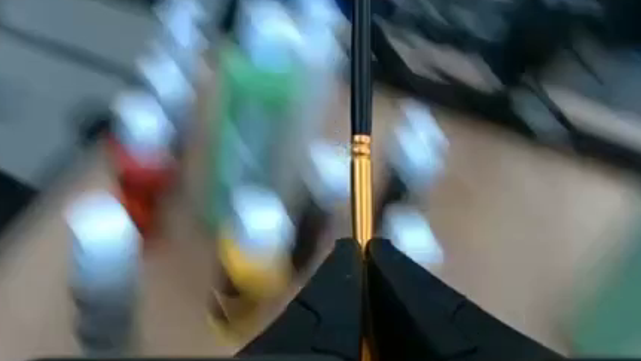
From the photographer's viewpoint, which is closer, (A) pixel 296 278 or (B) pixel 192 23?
(A) pixel 296 278

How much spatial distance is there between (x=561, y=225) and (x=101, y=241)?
0.437 metres

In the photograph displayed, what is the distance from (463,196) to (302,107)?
0.215 metres

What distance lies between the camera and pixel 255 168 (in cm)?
31.2

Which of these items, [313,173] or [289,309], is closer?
[289,309]

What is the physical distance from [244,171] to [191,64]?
0.422 feet

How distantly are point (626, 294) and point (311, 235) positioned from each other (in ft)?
0.742

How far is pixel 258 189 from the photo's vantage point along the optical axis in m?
0.326

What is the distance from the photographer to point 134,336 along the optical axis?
0.914 feet

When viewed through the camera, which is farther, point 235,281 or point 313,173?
point 313,173

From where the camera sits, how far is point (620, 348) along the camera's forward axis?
1.144 feet

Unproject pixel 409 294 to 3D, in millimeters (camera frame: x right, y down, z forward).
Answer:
(14, 18, 76)

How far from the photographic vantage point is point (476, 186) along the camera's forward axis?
49.8 cm

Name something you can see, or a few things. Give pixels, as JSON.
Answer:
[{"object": "thin dark-handled brush", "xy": [359, 83]}]

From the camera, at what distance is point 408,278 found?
8.3 centimetres

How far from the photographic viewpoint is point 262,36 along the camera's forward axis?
26.8 centimetres

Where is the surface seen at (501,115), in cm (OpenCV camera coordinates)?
(22.5, -8.1, 60.1)

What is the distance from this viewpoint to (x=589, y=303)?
372 millimetres
